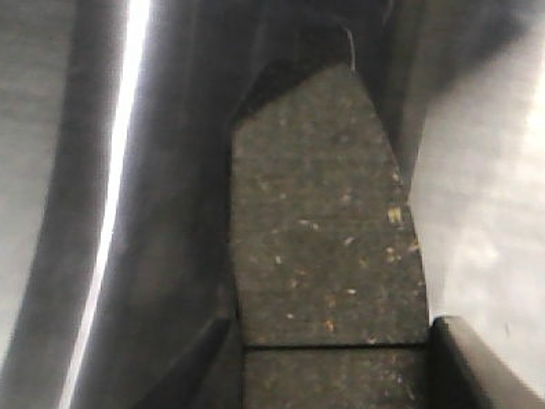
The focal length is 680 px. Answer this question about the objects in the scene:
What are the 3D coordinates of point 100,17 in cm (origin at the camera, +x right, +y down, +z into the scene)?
(-3.6, -4.0, 14.9)

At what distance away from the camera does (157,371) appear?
156mm

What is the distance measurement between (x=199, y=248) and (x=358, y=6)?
62mm

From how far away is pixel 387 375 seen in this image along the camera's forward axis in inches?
4.60

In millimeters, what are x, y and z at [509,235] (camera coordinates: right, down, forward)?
(51, 7, 144)

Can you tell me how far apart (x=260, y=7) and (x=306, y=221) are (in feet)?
0.170

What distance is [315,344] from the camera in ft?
0.397

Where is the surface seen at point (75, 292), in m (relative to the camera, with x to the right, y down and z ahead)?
(-0.043, 0.019, 0.155)

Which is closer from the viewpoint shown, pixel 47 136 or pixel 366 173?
pixel 366 173

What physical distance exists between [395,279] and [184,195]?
53 millimetres

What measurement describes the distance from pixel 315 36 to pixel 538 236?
0.211 ft

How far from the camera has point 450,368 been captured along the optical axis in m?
0.103

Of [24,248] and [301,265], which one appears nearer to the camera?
[301,265]

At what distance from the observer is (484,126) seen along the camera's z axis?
0.142 m

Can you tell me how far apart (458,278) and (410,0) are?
0.060m

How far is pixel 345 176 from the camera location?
121mm

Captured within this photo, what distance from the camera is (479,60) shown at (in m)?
0.141

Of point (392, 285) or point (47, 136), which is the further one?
point (47, 136)

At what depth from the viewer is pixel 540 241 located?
14.4 cm

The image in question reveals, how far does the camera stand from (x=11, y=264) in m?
0.155

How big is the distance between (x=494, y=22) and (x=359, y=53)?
0.096 ft
